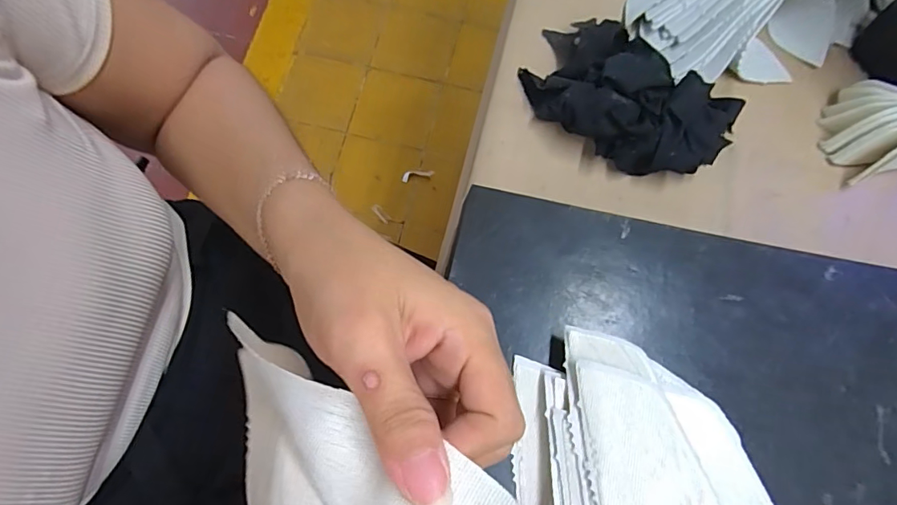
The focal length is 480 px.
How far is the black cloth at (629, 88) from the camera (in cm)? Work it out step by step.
Opposite edges: (543, 32), (725, 148)
Physical size ≈ 15.1 cm
Apparent size = √((725 - 543)² + (148 - 32)²) = 216 px
Distance from the camera = focal length · physical size / apparent size = 480 · 15.1 / 216 = 33.6 cm
